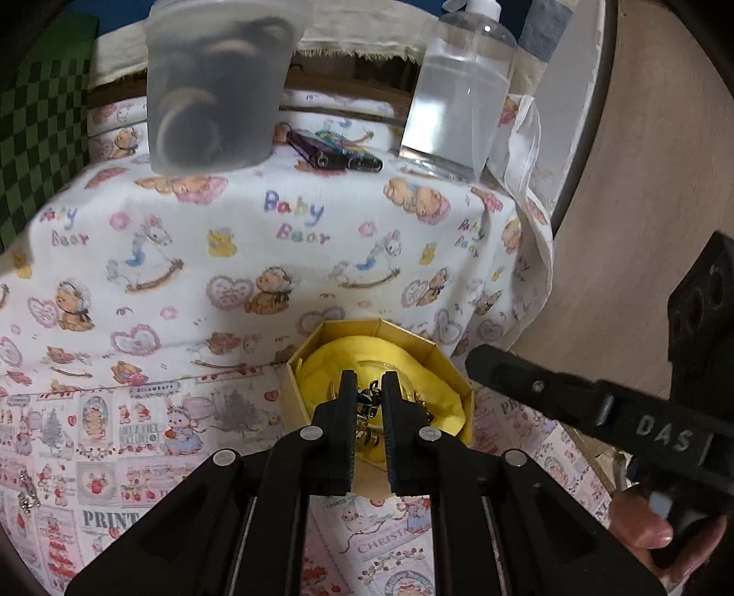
(1) What distance separates point column 507, row 273 from the camera, in centimeters?
Solution: 25.9 centimeters
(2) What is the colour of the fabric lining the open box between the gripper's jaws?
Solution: The fabric is yellow.
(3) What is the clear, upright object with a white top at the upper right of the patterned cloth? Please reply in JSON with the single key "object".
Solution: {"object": "bottle"}
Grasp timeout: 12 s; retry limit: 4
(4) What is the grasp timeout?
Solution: The grasp timeout is 12 s.
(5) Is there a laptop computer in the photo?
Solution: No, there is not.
(6) What's the camera depth reading for the frosted jar at column 216, row 87, in centimeters?
Solution: 8.6 centimeters
